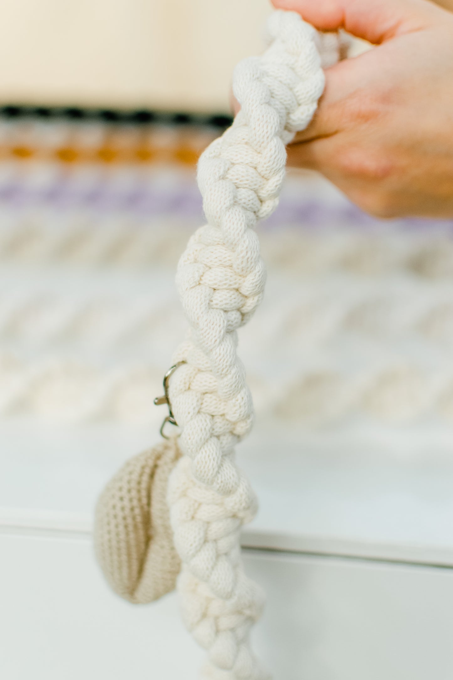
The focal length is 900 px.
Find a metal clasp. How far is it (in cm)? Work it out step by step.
Position in the image: (167, 399)
Opposite edges: (164, 438), (172, 366)
Size in pixels = √((172 − 164)² + (438 − 366)²) = 72 px
Physical size ≈ 3.2 cm
Distance = focal length × physical size ÷ size in pixels = 900 × 3.2 ÷ 72 = 40.0 cm
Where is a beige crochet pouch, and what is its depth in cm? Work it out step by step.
Position in the image: (138, 527)
Opposite edges: (132, 602), (146, 451)
Size in pixels = √((146 − 132)² + (602 − 451)²) = 152 px
Physical size ≈ 6.9 cm
Distance = focal length × physical size ÷ size in pixels = 900 × 6.9 ÷ 152 = 40.9 cm
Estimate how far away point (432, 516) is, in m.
0.458
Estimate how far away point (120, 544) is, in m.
0.407
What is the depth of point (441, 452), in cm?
50.8
